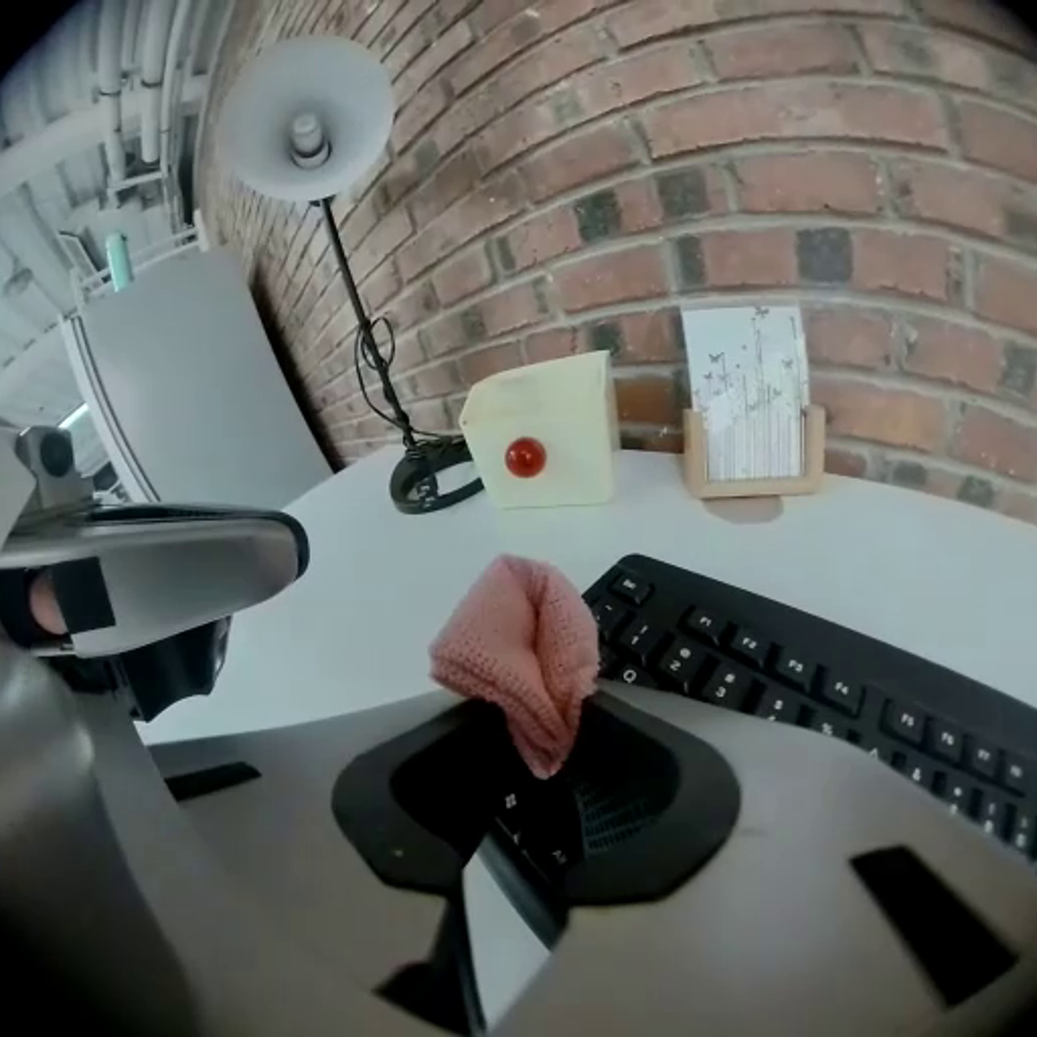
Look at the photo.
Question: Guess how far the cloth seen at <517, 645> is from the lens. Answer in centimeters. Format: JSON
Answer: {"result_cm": 9.1}

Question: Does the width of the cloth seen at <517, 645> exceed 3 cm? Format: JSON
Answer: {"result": true}

